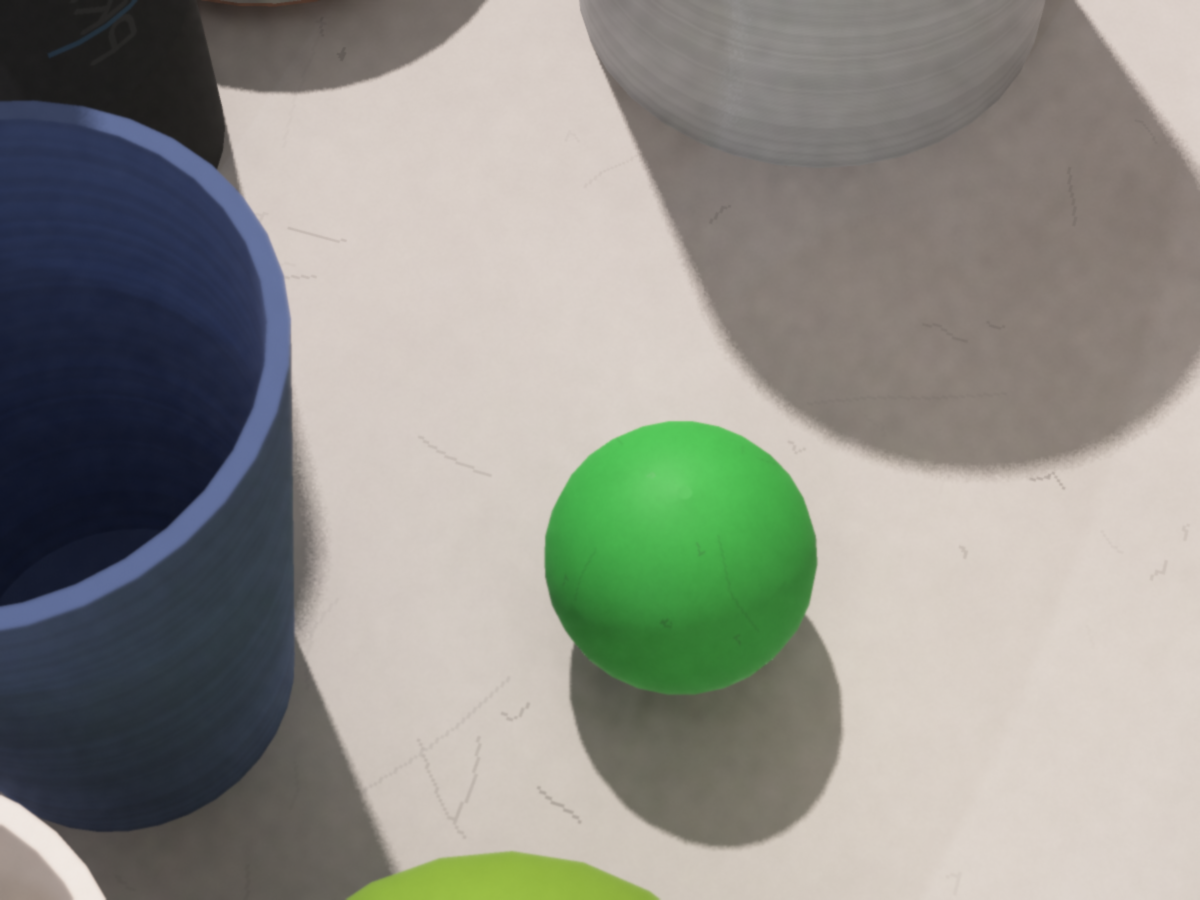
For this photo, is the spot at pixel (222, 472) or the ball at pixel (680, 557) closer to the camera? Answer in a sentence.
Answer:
Measured from the camera, the closer of the spot at pixel (222, 472) and the ball at pixel (680, 557) is the spot at pixel (222, 472).
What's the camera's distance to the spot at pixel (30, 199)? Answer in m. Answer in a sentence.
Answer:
Looking through the camera, the spot at pixel (30, 199) is about 0.300 meters away.
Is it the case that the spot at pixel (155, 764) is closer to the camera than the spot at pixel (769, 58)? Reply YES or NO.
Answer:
YES
